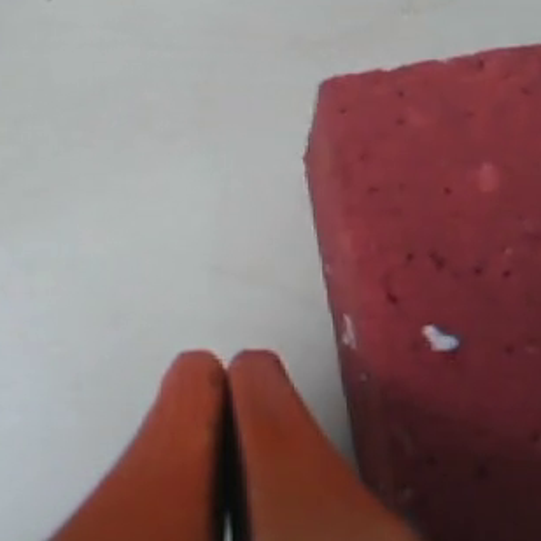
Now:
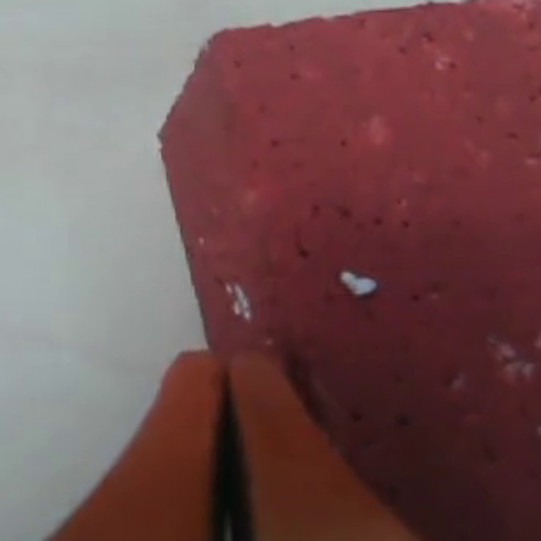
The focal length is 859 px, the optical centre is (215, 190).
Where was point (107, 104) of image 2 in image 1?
[295, 40]
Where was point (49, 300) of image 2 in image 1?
[232, 216]
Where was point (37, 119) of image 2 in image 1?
[230, 54]
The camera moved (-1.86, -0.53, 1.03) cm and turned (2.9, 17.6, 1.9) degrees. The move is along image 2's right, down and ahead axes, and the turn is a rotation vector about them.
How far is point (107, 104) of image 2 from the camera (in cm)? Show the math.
Match in image 1: (295, 40)
Lens distortion: small
With the camera's turn undone = (295, 40) rotated by (-2.9, -17.6, -1.9) degrees = (24, 84)
Shift in x = 24 - 107 = -83 px
Pixels from centre = 24 - 215 = -191 px
Depth = (focal length × move right - pixels from centre × move ahead) / shift = (859 × (-1.86) - (-191) × 1.03) / (-83) = (-1597.74 - (-196.73)) / (-83) = -1401.01 / (-83) = 16.9 cm
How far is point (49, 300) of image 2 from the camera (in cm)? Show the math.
Match in image 1: (232, 216)
Lens distortion: small
With the camera's turn undone = (232, 216) rotated by (-2.9, -17.6, -1.9) degrees = (-38, 266)
Shift in x = -38 - 49 = -87 px
Pixels from centre = -38 - 215 = -253 px
Depth = (focal length × move right - pixels from centre × move ahead) / shift = (859 × (-1.86) - (-253) × 1.03) / (-87) = (-1597.74 - (-260.59)) / (-87) = -1337.15 / (-87) = 15.4 cm
